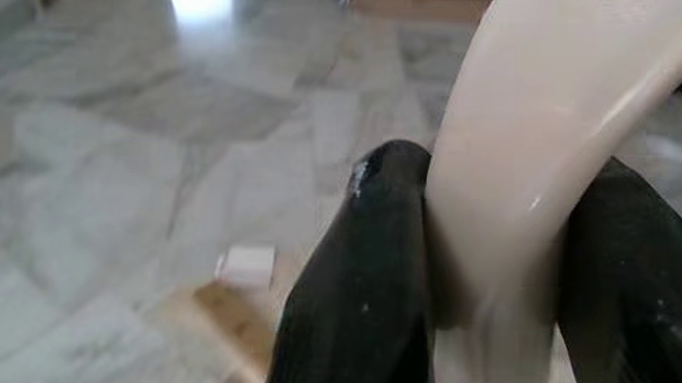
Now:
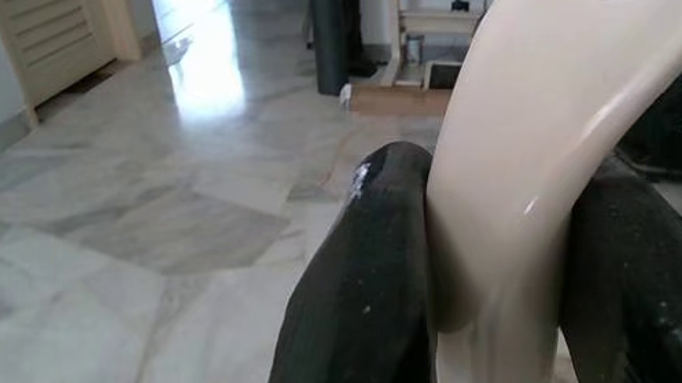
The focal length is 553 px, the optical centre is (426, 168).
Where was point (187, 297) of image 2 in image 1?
[207, 162]
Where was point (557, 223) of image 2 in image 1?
on the gripper
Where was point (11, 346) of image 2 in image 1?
[54, 195]
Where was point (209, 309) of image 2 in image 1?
[228, 173]
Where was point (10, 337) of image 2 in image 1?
[51, 188]
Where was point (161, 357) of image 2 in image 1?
[189, 208]
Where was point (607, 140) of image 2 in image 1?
on the gripper
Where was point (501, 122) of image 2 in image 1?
moved
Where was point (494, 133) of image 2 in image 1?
moved
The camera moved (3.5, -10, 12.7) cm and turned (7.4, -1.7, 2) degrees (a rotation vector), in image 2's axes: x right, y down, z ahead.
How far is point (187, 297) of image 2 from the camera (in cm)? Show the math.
Same point in image 1: (207, 162)
Lens distortion: small
Without the rotation = (207, 162) rotated by (-7.4, 1.7, -2) degrees = (225, 241)
Shift in y = 241 - 297 = -56 px
Pixels from centre = 241 - 168 = 73 px
Depth = (focal length * move down - pixels from centre * move ahead) / shift = (553 * (-10) - 73 * 12.7) / (-56) = (-5530 - 927.1) / (-56) = -6457.1 / (-56) = 115.3 cm
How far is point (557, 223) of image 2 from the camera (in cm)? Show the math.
Same point in image 1: it moves with the camera, so can't triangulate
Estimated depth: about 6.7 cm
